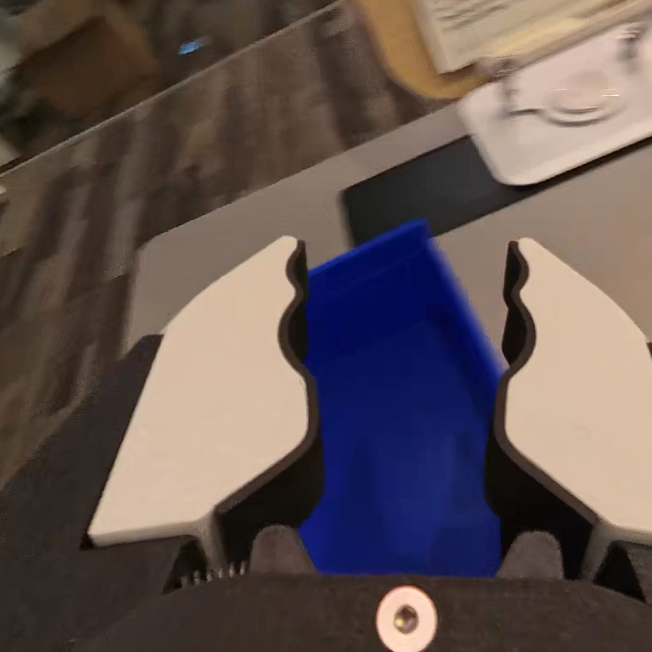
The spot at (x=310, y=358) sits 435 mm from the camera.
The camera's distance to the spot at (x=90, y=95) is greater than its distance to the black mat at (x=416, y=200) by 2540 mm.
Measured from the camera, the spot at (x=401, y=160) is 526 mm away.
The camera sees the spot at (x=522, y=644) at a depth of 49 mm.
The straight-line distance between the spot at (x=90, y=95) and the black mat at (x=416, y=200) is 3150 mm.
The direct distance between the spot at (x=575, y=100) and the spot at (x=439, y=542) works out to 413 mm.
A straight line from the spot at (x=101, y=131) to the spot at (x=310, y=358) would be 2890 mm long.
